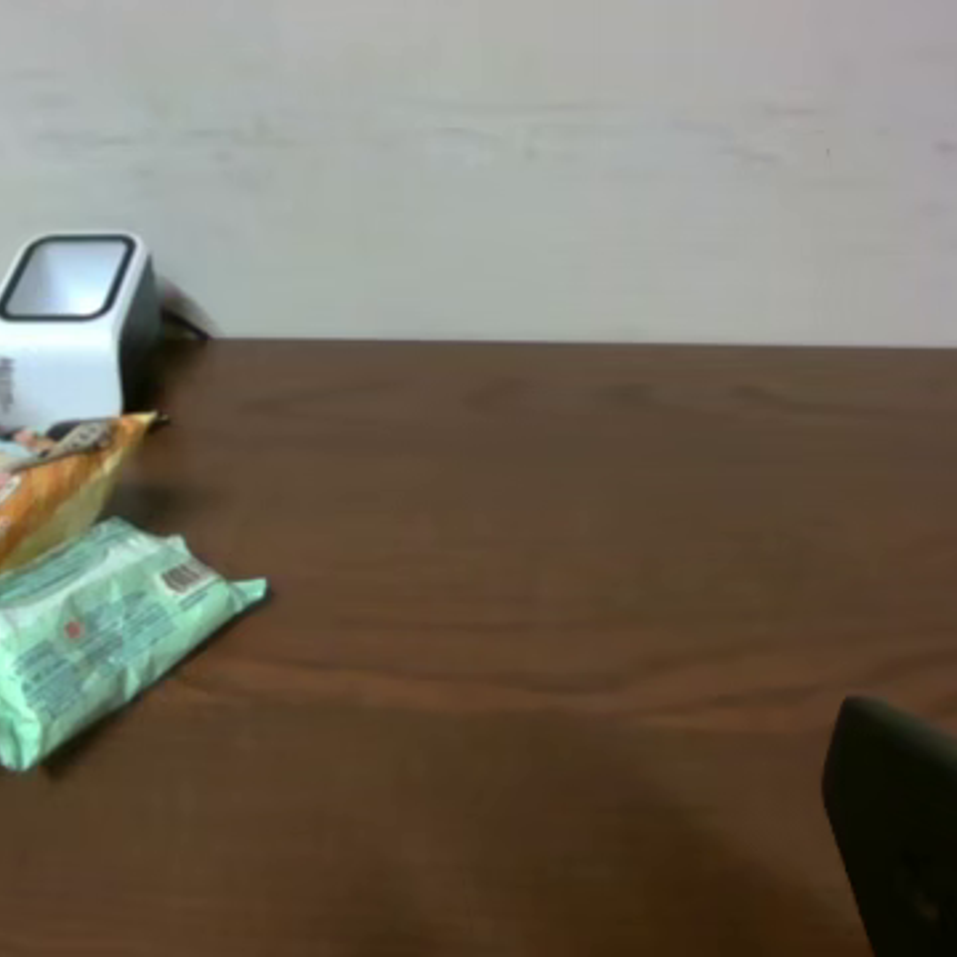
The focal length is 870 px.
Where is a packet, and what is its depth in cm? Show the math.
Location: (73, 634)
Edge pixels: (43, 557), (144, 687)
Apparent span = sqrt((144 - 43)^2 + (687 - 557)^2) = 165 px
Physical span ≈ 6.4 cm
Depth = focal length * physical span / apparent span = 870 * 6.4 / 165 = 33.7 cm
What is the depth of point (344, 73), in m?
0.529
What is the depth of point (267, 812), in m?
0.281
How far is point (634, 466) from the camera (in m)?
0.456
